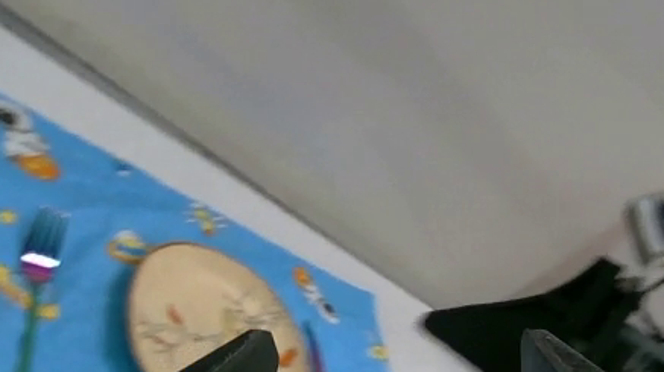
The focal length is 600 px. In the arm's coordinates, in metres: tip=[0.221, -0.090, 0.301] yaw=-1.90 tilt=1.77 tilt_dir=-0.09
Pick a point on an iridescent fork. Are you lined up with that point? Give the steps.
Iridescent fork: at (40, 260)
Going straight down, the gripper lands: below the picture
Error right in the picture ≈ -0.075 m
Error up in the picture ≈ 0.256 m
Picture right, in the arm's axes = (cos(yaw), sin(yaw)) = (cos(-1.90), sin(-1.90)) = (-0.323, -0.946)
Picture up, in the arm's axes = (-sin(yaw), cos(yaw)) = (0.946, -0.323)
Move = error right × picture right + error up × picture up = -0.075 × (-0.323, -0.946) + 0.256 × (0.946, -0.323) = (0.266, -0.012) m
New position = tip + move = (0.221, -0.090) + (0.266, -0.012) = (0.487, -0.102) m
Distance to move = √(0.266² + (-0.012)²) = 0.266 m
Lined up (within 0.02 m)? 0.266 ≥ 0.02, so no
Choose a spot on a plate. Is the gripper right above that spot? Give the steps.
Plate: at (195, 298)
Going straight down, the gripper lands: below the picture
Error right in the picture ≈ 0.041 m
Error up in the picture ≈ 0.329 m
Picture right, in the arm's axes = (cos(yaw), sin(yaw)) = (cos(-1.90), sin(-1.90)) = (-0.323, -0.946)
Picture up, in the arm's axes = (-sin(yaw), cos(yaw)) = (0.946, -0.323)
Move = error right × picture right + error up × picture up = 0.041 × (-0.323, -0.946) + 0.329 × (0.946, -0.323) = (0.298, -0.145) m
New position = tip + move = (0.221, -0.090) + (0.298, -0.145) = (0.519, -0.235) m
Distance to move = √(0.298² + (-0.145)²) = 0.331 m
Lined up (within 0.02 m)? 0.331 ≥ 0.02, so no
